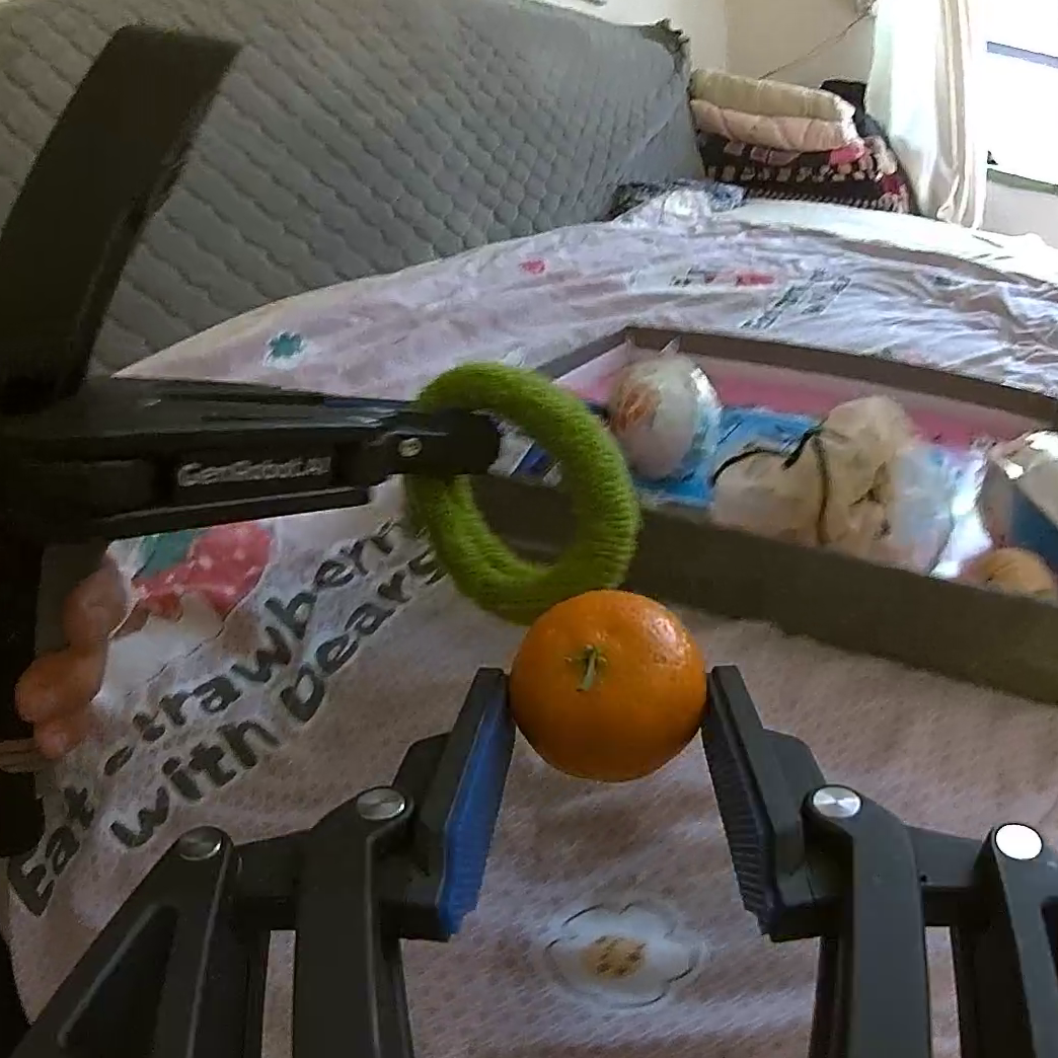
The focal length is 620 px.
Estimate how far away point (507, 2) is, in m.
0.94
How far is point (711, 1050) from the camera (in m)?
0.09
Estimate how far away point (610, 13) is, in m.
1.49
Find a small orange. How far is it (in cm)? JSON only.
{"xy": [608, 677], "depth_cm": 10.4}
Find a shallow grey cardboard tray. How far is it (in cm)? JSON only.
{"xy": [1036, 650], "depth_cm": 15.8}
